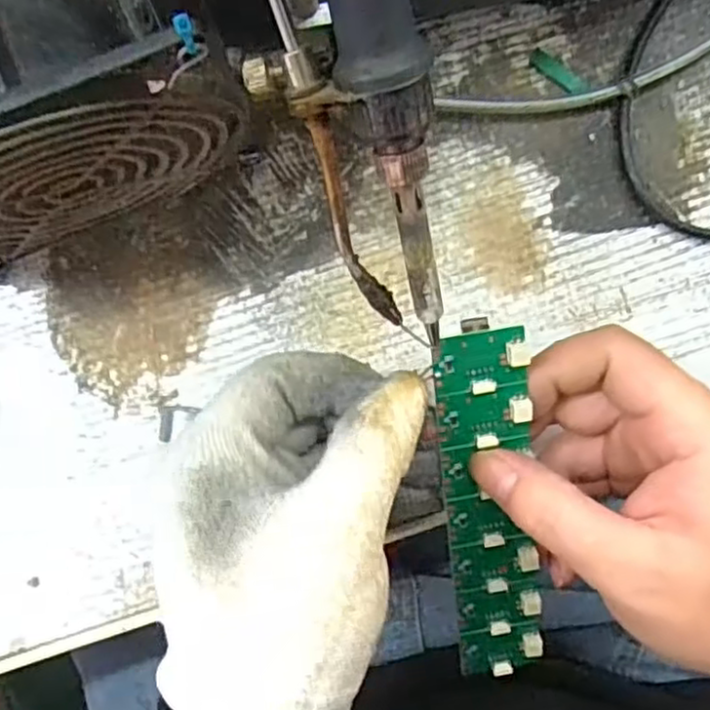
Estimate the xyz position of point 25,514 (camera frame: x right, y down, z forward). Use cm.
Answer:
(-13.1, 6.3, 28.2)

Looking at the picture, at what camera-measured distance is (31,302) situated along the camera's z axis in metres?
0.282

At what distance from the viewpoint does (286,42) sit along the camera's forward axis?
16.3 centimetres

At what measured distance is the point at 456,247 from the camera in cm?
28.7

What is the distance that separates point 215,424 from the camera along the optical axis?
0.212 m

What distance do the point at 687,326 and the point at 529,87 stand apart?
116 millimetres

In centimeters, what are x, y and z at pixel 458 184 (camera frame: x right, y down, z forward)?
(4.2, -6.9, 28.7)

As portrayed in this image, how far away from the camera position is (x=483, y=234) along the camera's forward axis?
287 millimetres

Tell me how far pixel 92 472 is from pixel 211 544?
0.108m

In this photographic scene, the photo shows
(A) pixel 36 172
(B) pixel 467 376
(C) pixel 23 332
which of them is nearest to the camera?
(A) pixel 36 172

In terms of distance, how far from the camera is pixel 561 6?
0.940 ft

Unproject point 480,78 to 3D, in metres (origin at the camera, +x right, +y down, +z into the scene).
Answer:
(0.051, -0.112, 0.286)

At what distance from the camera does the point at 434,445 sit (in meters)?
0.238

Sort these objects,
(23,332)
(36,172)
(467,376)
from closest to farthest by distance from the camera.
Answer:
(36,172)
(467,376)
(23,332)

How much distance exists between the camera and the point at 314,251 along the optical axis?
285 millimetres

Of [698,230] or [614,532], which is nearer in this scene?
[614,532]

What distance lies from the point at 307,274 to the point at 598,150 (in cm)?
12.8

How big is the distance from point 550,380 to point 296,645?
0.113 meters

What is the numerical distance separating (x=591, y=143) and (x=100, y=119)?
0.195 metres

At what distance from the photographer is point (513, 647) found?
0.269m

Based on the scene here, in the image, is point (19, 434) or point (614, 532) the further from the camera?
point (19, 434)

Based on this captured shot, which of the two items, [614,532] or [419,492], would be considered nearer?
[614,532]

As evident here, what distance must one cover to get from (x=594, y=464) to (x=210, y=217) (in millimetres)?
174
